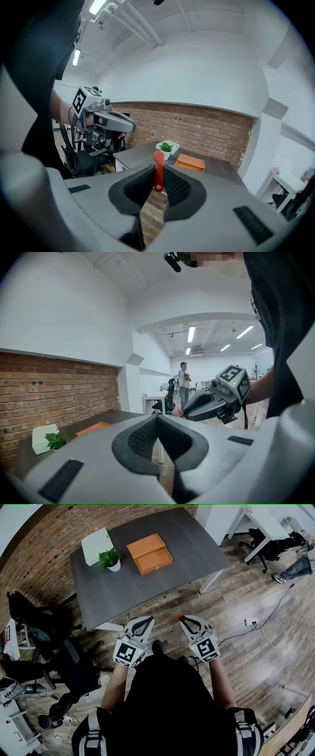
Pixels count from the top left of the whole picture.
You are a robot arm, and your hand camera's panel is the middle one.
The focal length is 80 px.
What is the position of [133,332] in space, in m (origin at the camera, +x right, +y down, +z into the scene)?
(-0.428, -0.833, 1.285)

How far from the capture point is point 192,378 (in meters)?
5.493

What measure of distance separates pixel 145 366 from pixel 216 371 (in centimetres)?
548.9

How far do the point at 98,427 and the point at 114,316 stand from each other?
5.179 ft

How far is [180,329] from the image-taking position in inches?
120.50

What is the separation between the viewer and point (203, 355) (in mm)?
5356

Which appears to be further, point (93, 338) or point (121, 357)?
point (121, 357)

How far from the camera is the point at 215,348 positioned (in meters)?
4.840

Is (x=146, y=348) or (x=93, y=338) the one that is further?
(x=146, y=348)

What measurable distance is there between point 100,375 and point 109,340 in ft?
1.762

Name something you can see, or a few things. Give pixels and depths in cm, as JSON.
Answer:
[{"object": "person", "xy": [184, 382], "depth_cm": 258.4}]

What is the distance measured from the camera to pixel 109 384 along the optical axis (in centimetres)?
113.0

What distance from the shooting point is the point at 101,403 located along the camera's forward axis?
3.149 feet

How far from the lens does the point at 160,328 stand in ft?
4.699

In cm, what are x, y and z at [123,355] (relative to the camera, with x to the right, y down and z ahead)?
(-58.7, -39.2, 127.4)

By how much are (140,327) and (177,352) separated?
468.2 centimetres

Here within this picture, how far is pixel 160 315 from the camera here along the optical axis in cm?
123.0

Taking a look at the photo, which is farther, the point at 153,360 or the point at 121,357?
the point at 153,360
